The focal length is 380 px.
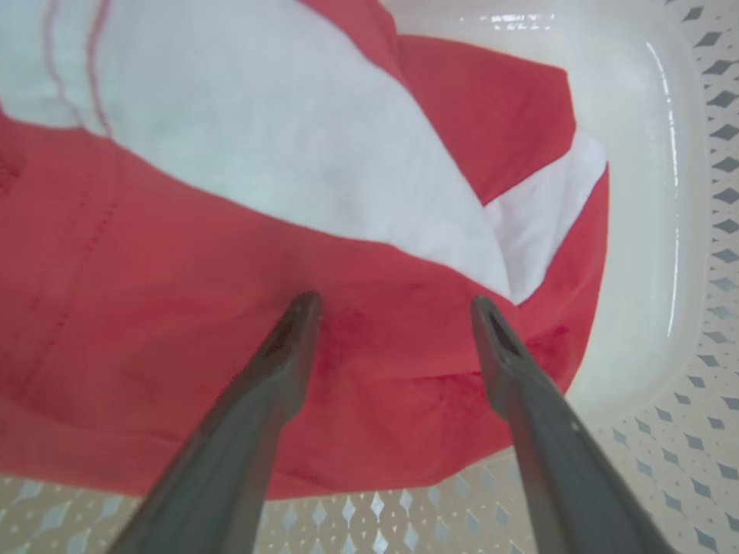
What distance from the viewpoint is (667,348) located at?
14.8 centimetres

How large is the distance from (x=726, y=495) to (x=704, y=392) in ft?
0.13

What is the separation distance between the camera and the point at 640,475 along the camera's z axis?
12.3 cm

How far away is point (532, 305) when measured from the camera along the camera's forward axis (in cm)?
12.4

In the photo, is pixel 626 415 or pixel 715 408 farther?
pixel 626 415

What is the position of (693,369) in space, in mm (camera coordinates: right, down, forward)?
(133, 38, 135)

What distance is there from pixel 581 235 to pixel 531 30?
0.288 feet

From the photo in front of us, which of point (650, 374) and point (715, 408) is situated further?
point (650, 374)

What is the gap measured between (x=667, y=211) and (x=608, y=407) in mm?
89

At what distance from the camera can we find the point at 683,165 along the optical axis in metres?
0.14

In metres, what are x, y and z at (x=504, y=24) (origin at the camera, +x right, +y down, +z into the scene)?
(0.054, -0.101, 0.145)

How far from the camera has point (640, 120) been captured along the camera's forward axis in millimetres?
145

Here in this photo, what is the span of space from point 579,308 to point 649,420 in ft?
0.20

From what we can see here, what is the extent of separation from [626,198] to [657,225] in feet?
0.06

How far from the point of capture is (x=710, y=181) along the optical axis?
0.13 m

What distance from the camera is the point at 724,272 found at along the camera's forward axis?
132mm

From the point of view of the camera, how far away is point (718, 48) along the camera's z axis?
11.8 cm

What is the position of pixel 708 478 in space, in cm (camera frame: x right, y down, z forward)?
(11.7, 7.0, 11.0)

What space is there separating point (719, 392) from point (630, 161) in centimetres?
9.8

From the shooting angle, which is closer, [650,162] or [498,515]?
[498,515]

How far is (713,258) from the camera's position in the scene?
136mm
